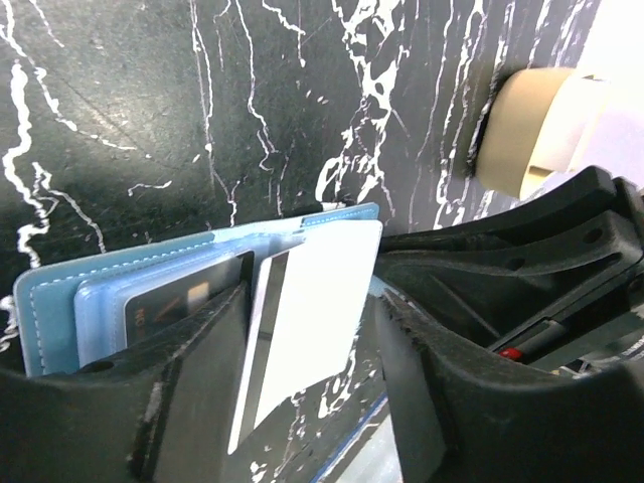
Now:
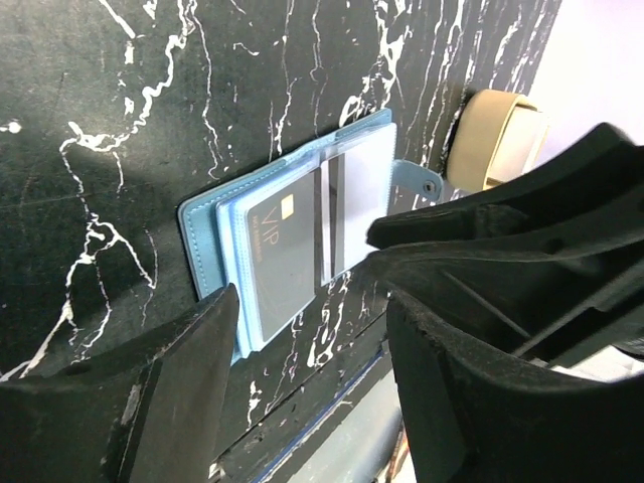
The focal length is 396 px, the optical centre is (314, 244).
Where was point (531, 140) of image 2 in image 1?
[585, 117]
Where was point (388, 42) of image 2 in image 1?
[375, 77]
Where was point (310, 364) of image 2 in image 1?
[323, 415]
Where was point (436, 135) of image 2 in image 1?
[458, 142]
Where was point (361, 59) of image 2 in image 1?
[336, 115]
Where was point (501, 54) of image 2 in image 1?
[545, 15]
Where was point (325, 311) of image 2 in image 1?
hidden
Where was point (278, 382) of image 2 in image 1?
[285, 447]
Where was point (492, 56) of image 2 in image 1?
[532, 23]
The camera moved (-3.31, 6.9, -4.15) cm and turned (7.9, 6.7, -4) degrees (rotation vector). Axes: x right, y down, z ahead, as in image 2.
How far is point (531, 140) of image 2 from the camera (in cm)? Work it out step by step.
In image 1: (585, 117)
Lens distortion: small
Corrected for the turn = (585, 117) rotated by (-7.9, -6.7, 4) degrees = (521, 197)
Disparity in y = 197 - 140 = 57 px
Pixels from centre = 197 - 244 = -47 px
Depth = (focal length · move down - pixels from centre · move ahead) / disparity = (396 · 6.9 - (-47) · (-4.15)) / 57 = (2732.4 - 195.05) / 57 = 2537.35 / 57 = 44.5 cm
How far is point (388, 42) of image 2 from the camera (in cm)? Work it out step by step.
In image 1: (375, 77)
Lens distortion: small
Corrected for the turn = (375, 77) rotated by (-7.9, -6.7, 4) degrees = (335, 142)
Disparity in y = 142 - 42 = 100 px
Pixels from centre = 142 - 244 = -102 px
Depth = (focal length · move down - pixels from centre · move ahead) / disparity = (396 · 6.9 - (-102) · (-4.15)) / 100 = (2732.4 - 423.3) / 100 = 2309.1 / 100 = 23.1 cm
